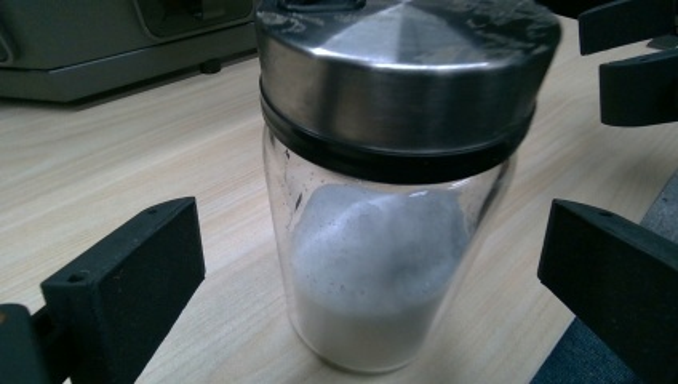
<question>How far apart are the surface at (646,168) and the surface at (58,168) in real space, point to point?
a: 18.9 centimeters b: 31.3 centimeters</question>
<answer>b</answer>
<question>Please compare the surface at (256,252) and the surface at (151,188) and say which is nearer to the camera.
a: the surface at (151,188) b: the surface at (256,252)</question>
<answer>b</answer>
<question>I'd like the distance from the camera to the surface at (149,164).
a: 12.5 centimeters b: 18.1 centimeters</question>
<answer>b</answer>
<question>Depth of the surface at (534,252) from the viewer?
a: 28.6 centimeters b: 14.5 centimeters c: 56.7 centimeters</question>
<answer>b</answer>
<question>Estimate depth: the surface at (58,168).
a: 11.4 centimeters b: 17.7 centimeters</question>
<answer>b</answer>
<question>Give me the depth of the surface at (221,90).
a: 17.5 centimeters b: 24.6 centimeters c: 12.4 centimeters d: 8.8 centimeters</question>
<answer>b</answer>
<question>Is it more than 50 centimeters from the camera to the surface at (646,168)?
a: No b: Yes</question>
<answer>a</answer>
